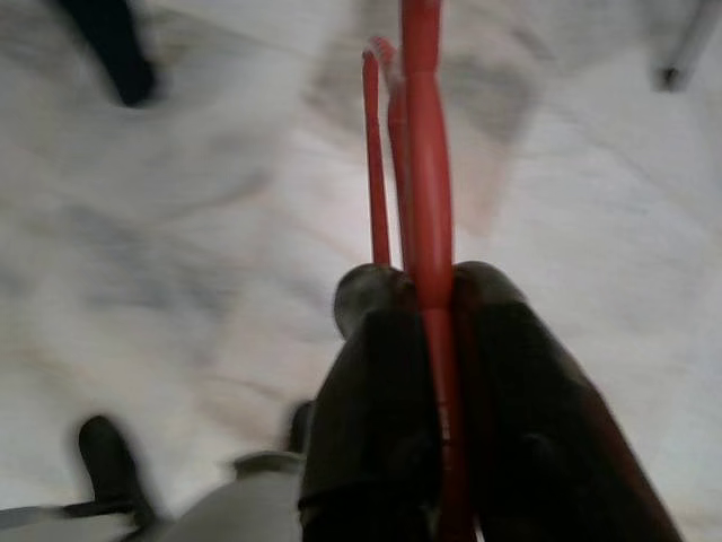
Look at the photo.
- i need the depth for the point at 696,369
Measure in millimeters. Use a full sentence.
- Measured from the camera, the point at 696,369 is 610 mm away.
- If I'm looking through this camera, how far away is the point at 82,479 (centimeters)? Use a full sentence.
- The point at 82,479 lies at roughly 58.3 cm from the camera.
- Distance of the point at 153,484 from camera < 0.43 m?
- No
